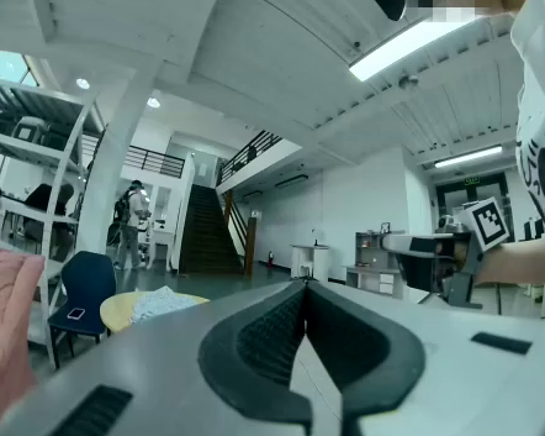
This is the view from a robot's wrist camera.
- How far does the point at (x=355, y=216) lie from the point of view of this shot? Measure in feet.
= 11.0
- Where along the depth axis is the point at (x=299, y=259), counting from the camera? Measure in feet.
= 13.4
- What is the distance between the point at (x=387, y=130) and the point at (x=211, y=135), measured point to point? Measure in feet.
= 23.6
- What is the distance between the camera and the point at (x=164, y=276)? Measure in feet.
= 10.7
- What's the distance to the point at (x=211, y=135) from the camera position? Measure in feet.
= 24.7
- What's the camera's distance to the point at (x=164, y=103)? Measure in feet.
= 19.7
